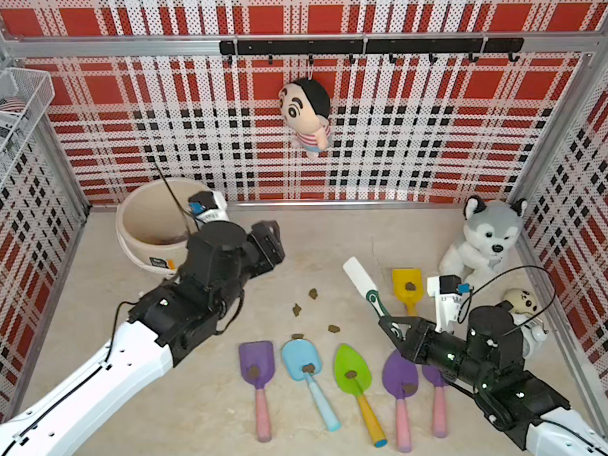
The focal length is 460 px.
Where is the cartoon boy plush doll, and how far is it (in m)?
(305, 103), 0.920 m
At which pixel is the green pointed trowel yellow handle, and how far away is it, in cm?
(351, 368), 94.0 cm
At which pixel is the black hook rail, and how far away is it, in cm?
(470, 46), 90.3 cm
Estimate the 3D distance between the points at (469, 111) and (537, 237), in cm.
38.9
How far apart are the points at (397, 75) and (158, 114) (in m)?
0.549
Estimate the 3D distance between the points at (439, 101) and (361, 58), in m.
0.221
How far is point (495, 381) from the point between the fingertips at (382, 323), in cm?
21.5
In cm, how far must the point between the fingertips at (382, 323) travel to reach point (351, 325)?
21.9
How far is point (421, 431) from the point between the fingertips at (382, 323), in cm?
24.3
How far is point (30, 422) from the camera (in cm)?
42.9
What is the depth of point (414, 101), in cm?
105.2
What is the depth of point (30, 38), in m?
0.914
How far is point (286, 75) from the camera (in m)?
0.996
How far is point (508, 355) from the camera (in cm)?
59.6
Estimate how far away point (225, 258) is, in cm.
54.2
